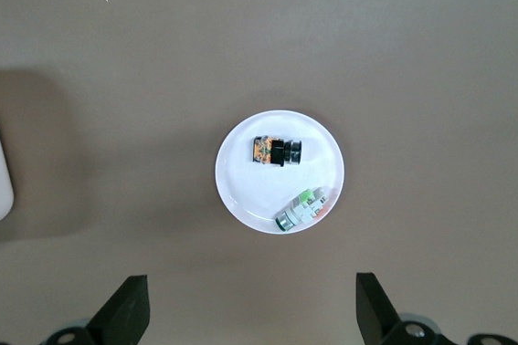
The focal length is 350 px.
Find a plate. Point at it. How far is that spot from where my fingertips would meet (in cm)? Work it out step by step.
Where the fingertips would meet: pixel (251, 280), depth ≈ 16.4 cm
Plate: pixel (256, 191), depth ≈ 52.7 cm
Ahead = object depth − fingertip depth = 52.7 − 16.4 = 36.3 cm
Right of the fingertips ≈ -1.7 cm
Down from the fingertips ≈ -0.1 cm
Distance = √(ahead² + right² + down²) = √(36.3² + (-1.7)² + (-0.1)²) = 36.3 cm
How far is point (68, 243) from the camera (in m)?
0.553
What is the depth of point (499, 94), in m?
0.496
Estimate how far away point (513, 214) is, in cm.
53.6
